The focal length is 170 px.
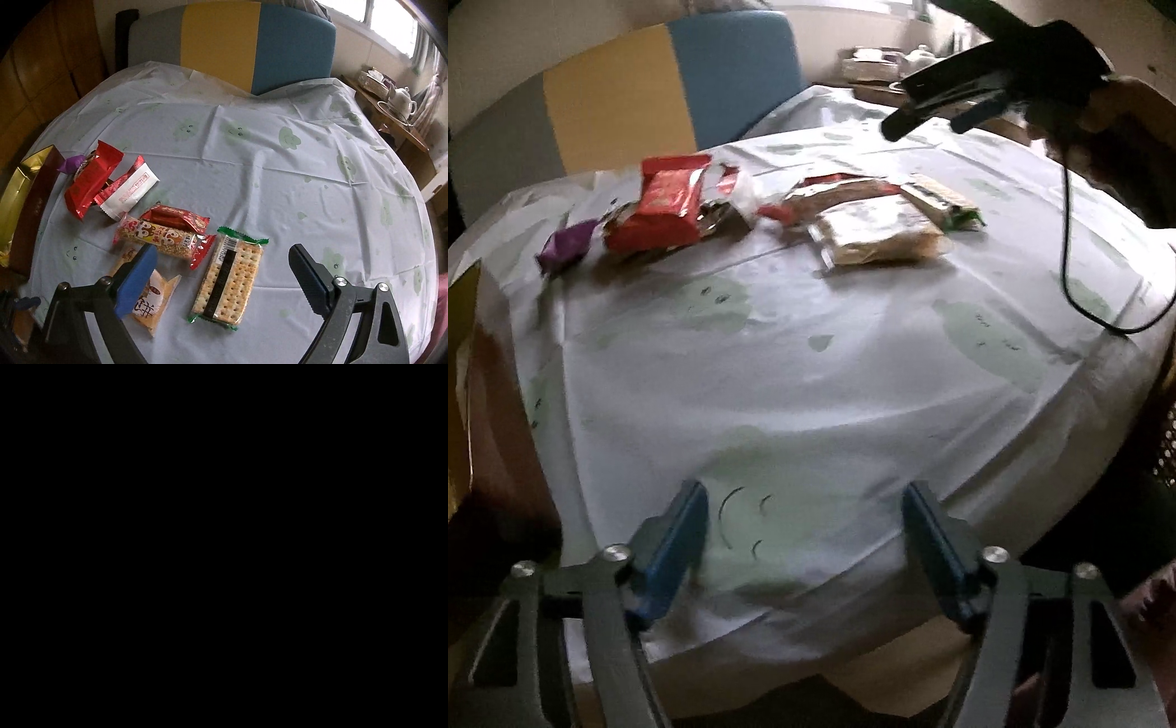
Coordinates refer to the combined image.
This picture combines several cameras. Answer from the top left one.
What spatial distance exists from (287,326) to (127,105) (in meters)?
0.585

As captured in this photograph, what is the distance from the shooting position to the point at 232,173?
24.7 cm

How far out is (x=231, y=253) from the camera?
0.557 ft

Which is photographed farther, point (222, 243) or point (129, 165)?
point (129, 165)

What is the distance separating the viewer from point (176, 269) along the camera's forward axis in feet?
0.565

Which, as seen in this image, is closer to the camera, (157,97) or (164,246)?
(164,246)

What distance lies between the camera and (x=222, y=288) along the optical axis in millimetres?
149

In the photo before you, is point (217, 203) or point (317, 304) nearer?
point (317, 304)

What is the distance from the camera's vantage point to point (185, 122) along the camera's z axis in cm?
31.2

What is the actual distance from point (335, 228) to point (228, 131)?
0.239 metres

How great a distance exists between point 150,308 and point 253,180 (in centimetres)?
20.5

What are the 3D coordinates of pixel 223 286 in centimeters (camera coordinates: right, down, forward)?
(0.1, 8.8, 15.0)

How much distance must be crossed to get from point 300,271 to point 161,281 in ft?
0.404

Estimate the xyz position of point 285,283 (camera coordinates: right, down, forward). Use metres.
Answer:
(0.070, 0.098, 0.166)

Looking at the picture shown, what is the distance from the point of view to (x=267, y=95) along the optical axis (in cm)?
69.0

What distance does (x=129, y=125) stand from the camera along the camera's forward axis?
311 mm

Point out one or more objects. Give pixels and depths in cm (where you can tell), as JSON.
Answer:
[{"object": "pale tablecloth", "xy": [280, 182], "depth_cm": 24.0}, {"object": "orange pastry pack", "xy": [151, 302], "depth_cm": 13.1}, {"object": "green-edged cracker pack", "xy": [230, 280], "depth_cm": 15.4}, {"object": "red pack", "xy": [92, 179], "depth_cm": 18.1}, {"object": "peanut bar", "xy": [159, 238], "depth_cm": 16.7}, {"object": "white teapot", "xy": [403, 98]}]

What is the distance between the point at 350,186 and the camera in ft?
0.777
